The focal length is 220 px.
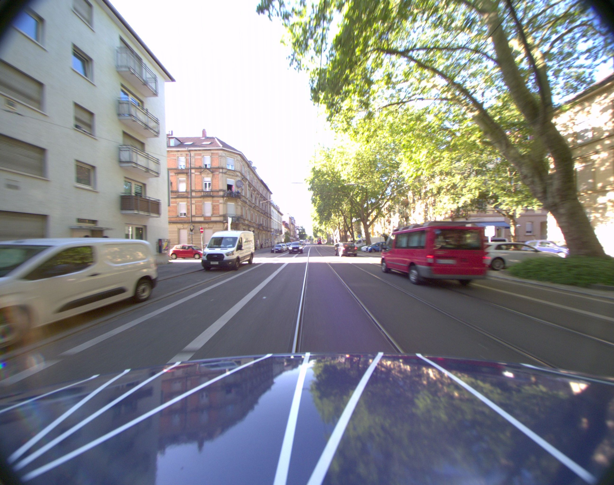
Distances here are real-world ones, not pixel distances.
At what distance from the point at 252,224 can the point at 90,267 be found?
119ft

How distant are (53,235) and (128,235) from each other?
427 centimetres

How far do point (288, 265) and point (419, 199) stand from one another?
36.8 meters

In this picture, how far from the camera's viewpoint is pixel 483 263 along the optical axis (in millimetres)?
5953

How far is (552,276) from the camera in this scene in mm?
7852

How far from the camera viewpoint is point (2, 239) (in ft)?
25.5

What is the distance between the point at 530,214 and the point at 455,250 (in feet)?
122

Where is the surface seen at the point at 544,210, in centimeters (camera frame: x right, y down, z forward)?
(947, -139, 862)

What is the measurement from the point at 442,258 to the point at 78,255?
8664 millimetres

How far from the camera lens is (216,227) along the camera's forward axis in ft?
102

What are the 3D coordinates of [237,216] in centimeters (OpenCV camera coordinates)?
(-1066, -423, 3258)

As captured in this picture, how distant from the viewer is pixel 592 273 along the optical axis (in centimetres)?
700

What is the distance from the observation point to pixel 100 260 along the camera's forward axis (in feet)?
16.2

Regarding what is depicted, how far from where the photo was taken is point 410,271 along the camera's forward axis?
25.1ft

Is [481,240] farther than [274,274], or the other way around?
[274,274]

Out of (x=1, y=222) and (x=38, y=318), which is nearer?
(x=38, y=318)

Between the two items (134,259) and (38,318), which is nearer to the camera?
(38,318)

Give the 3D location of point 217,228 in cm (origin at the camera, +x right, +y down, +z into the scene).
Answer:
(-1308, -239, 3111)

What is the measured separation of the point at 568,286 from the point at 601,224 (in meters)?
15.5

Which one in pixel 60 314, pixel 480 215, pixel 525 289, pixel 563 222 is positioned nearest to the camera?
pixel 60 314

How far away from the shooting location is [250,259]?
15851 millimetres

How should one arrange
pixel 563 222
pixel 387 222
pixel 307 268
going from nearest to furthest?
pixel 563 222 < pixel 307 268 < pixel 387 222

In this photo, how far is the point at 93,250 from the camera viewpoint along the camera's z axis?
484cm
